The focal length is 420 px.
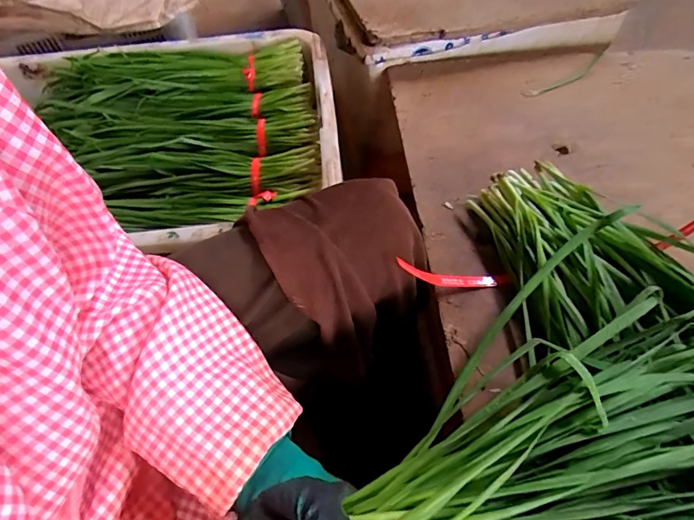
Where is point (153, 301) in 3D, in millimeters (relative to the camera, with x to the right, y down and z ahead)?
(-154, 33, 337)

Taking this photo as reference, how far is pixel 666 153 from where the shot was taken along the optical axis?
543 mm

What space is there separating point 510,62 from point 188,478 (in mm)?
729

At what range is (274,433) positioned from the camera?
0.31 meters

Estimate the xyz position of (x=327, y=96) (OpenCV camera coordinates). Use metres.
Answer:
(-0.030, -0.249, 0.647)

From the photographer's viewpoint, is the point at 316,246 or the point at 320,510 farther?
the point at 316,246

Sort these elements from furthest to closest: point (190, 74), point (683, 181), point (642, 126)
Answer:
point (190, 74) > point (642, 126) > point (683, 181)

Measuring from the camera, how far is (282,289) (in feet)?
1.25

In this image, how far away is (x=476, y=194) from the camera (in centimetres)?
49.9

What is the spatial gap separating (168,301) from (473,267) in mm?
302

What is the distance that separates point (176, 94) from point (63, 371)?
1.889 ft

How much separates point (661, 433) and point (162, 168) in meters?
0.62

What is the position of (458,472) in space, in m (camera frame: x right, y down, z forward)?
(0.083, 0.158, 0.316)

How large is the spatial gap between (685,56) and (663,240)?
0.53m

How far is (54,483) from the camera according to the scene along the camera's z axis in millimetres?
261

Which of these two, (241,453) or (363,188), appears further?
(363,188)

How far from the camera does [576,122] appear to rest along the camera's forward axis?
1.896 feet

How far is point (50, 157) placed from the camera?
235 millimetres

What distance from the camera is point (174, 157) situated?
1.985 feet

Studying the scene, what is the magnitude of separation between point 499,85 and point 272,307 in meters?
0.50

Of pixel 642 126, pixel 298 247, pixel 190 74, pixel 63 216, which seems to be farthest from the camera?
pixel 190 74

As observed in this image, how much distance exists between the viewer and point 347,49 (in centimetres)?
72.1

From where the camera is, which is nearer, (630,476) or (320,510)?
(320,510)
